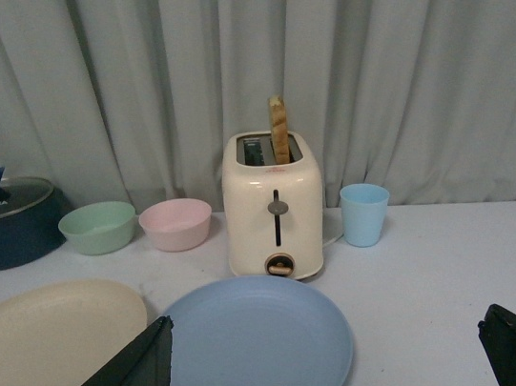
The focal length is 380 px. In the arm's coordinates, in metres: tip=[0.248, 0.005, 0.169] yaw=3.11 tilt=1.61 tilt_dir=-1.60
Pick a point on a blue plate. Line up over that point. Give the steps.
Blue plate: pixel (251, 352)
Going straight down, the gripper lands: below the image
Error right in the image ~ -0.051 m
Error up in the image ~ 0.240 m
Image right, in the arm's axes = (cos(yaw), sin(yaw)) = (cos(3.11), sin(3.11)) = (-1.000, 0.032)
Image up, in the arm's axes = (-sin(yaw), cos(yaw)) = (-0.032, -1.000)
Move = error right * image right + error up * image up = -0.051 * (-1.000, 0.032) + 0.240 * (-0.032, -1.000) = (0.043, -0.242) m
Target = tip + move = (0.248, 0.005) + (0.043, -0.242) = (0.291, -0.237) m
Length of the move = sqrt(0.043**2 + (-0.242)**2) = 0.246 m
Lined up before the move (within 0.02 m)? 0.246 >= 0.02, so no
